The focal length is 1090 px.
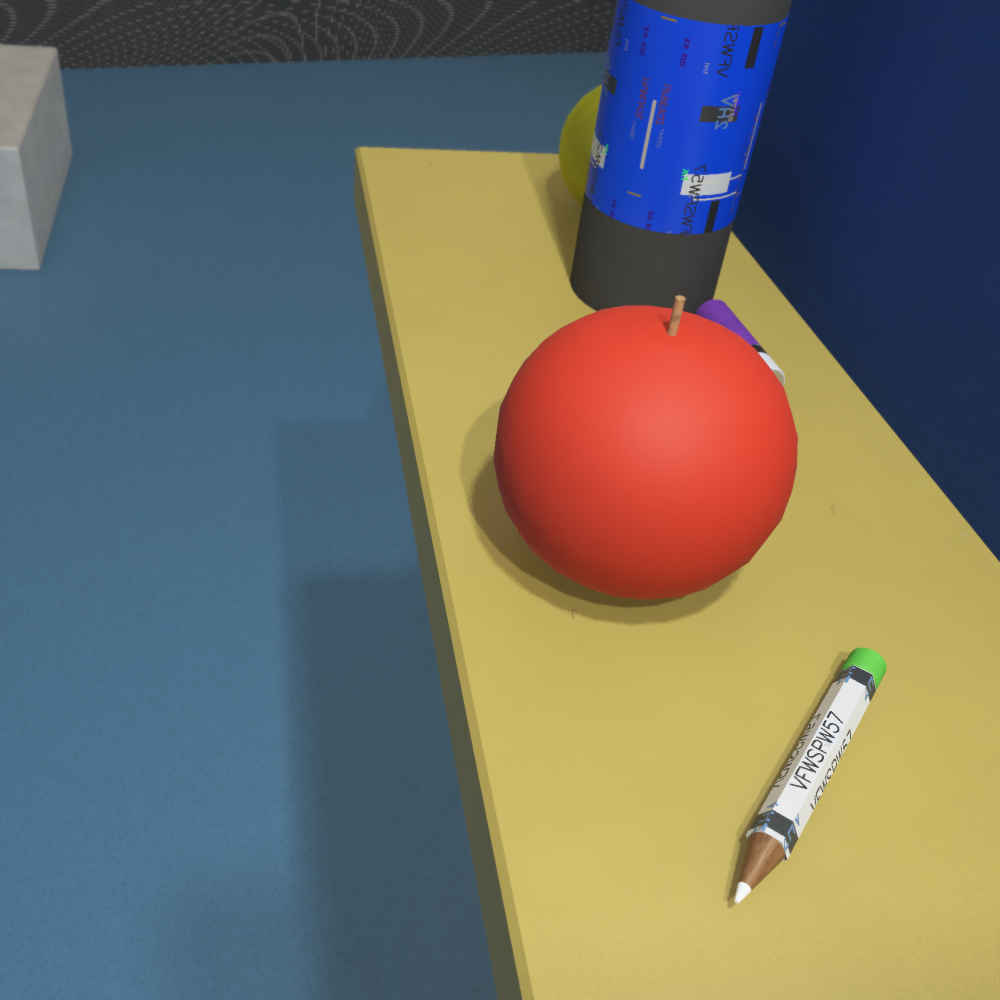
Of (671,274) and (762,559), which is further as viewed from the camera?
(671,274)

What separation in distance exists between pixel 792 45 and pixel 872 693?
28.8cm

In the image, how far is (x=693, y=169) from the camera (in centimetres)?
39.0

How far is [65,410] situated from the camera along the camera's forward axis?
1.76 m

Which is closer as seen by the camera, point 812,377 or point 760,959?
point 760,959

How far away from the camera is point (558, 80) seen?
325.4 cm

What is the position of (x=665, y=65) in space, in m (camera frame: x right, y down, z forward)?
(0.056, -0.148, 0.370)

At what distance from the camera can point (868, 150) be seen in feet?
1.30

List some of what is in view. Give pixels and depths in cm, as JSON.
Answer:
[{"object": "pencil", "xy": [809, 768], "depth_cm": 25.8}]

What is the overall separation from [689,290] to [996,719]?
0.668ft

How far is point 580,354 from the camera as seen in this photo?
0.27 metres

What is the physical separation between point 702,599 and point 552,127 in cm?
283.9

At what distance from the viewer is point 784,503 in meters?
0.28

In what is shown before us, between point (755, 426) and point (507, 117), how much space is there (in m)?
2.90

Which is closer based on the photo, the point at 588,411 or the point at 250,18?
the point at 588,411

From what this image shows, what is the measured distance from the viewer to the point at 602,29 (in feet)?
11.36

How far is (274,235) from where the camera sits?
2297 mm

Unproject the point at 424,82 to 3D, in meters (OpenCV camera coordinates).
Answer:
(-0.217, -1.198, 3.114)
